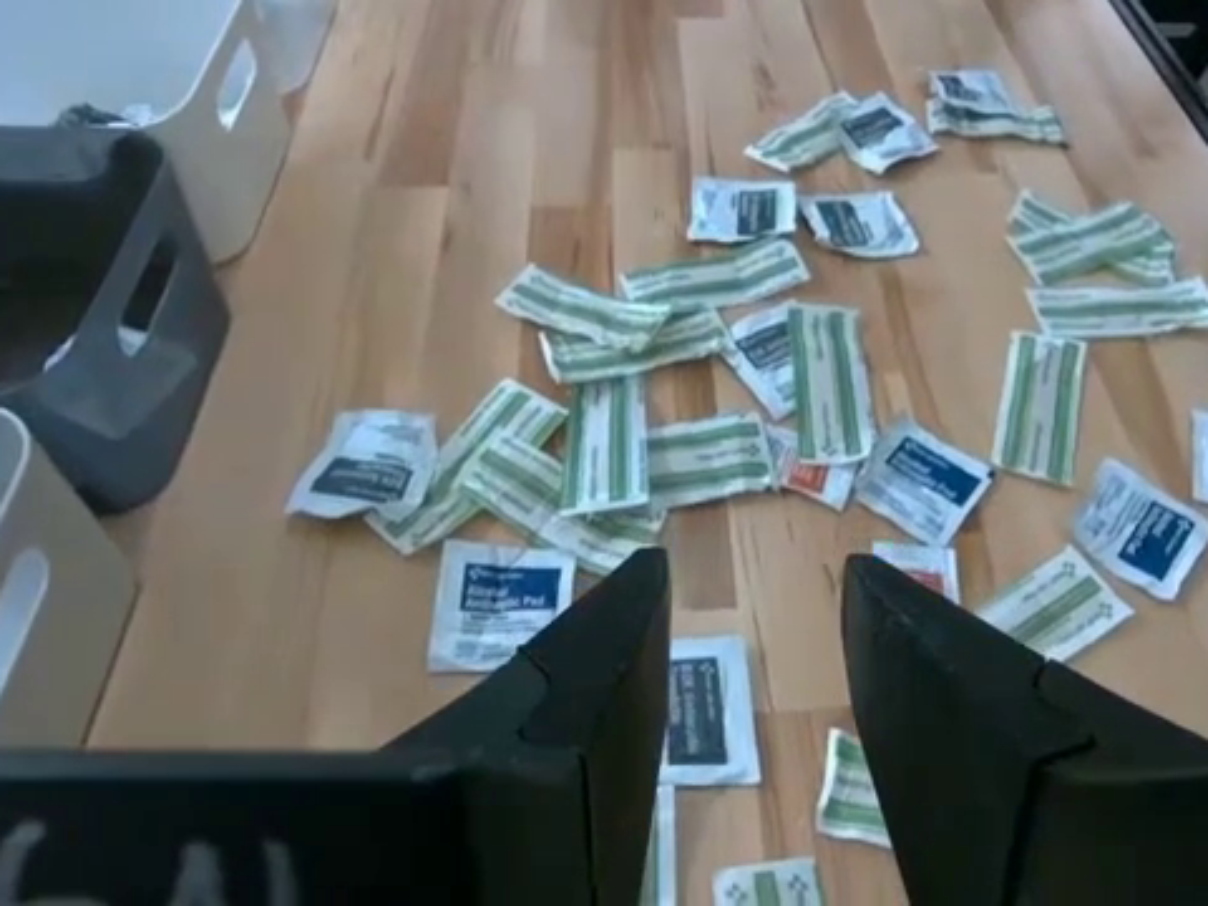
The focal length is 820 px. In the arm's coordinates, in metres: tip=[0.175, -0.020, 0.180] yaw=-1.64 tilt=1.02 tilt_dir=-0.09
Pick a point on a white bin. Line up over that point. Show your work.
White bin: at (6, 562)
Going straight down, the gripper lands at: (711, 887)
Gap right in the image ≈ -0.201 m
Gap up in the image ≈ 0.064 m
Image right, in the arm's axes = (cos(yaw), sin(yaw)) = (cos(-1.64), sin(-1.64)) = (-0.069, -0.998)
Image up, in the arm's axes = (-sin(yaw), cos(yaw)) = (0.998, -0.069)
Move = gap right × image right + gap up × image up = -0.201 × (-0.069, -0.998) + 0.064 × (0.998, -0.069) = (0.078, 0.196) m
Goal = tip + move = (0.175, -0.020) + (0.078, 0.196) = (0.253, 0.176) m
Length of the move = √(0.078² + 0.196²) = 0.211 m
Already lined up (within 0.02 m)? 0.211 ≥ 0.02, so no
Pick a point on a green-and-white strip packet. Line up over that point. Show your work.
Green-and-white strip packet: at (617, 323)
Going straight down, the gripper lands at: (711, 887)
Gap right in the image ≈ -0.043 m
Gap up in the image ≈ 0.231 m
Image right, in the arm's axes = (cos(yaw), sin(yaw)) = (cos(-1.64), sin(-1.64)) = (-0.069, -0.998)
Image up, in the arm's axes = (-sin(yaw), cos(yaw)) = (0.998, -0.069)
Move = gap right × image right + gap up × image up = -0.043 × (-0.069, -0.998) + 0.231 × (0.998, -0.069) = (0.234, 0.027) m
Goal = tip + move = (0.175, -0.020) + (0.234, 0.027) = (0.409, 0.007) m
Length of the move = √(0.234² + 0.027²) = 0.236 m
Already lined up (within 0.02 m)? 0.236 ≥ 0.02, so no
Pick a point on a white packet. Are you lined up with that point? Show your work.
White packet: at (1141, 532)
Going straight down, the gripper lands at: (711, 887)
Gap right in the image ≈ 0.176 m
Gap up in the image ≈ 0.131 m
Image right, in the arm's axes = (cos(yaw), sin(yaw)) = (cos(-1.64), sin(-1.64)) = (-0.069, -0.998)
Image up, in the arm's axes = (-sin(yaw), cos(yaw)) = (0.998, -0.069)
Move = gap right × image right + gap up × image up = 0.176 × (-0.069, -0.998) + 0.131 × (0.998, -0.069) = (0.119, -0.185) m
Goal = tip + move = (0.175, -0.020) + (0.119, -0.185) = (0.294, -0.205) m
Length of the move = √(0.119² + (-0.185)²) = 0.220 m
Lined up (within 0.02 m)? 0.220 ≥ 0.02, so no
